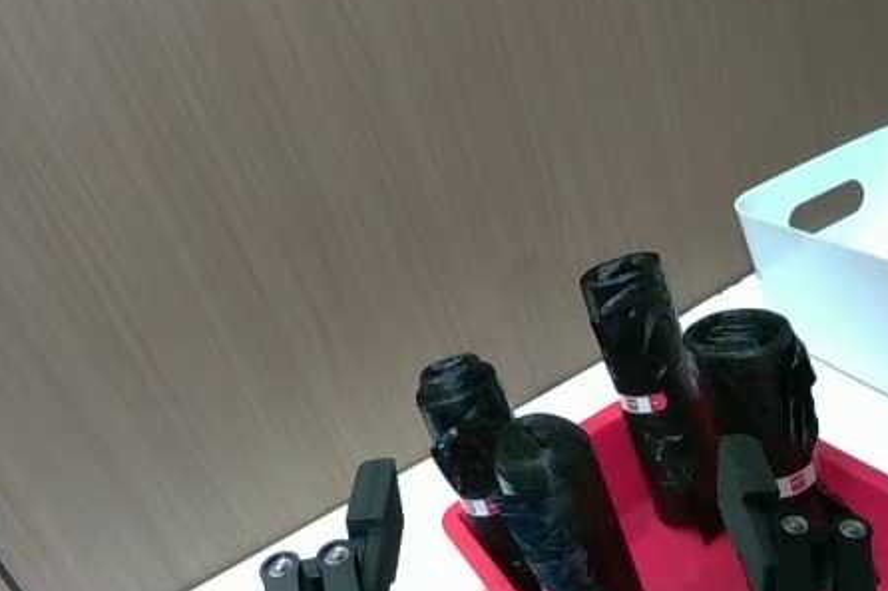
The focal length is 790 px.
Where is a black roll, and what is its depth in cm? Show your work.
Pixel: (556, 504)
Endpoints: (521, 548), (616, 513)
Size in pixels = sqrt((616 - 521)**2 + (548 - 513)**2) = 101 px
Real size ~ 4.1 cm
Depth = focal length * real size / size in pixels = 790 * 4.1 / 101 = 32.1 cm
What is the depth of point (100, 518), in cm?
51.2
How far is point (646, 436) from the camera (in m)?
0.442
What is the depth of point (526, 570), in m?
0.400
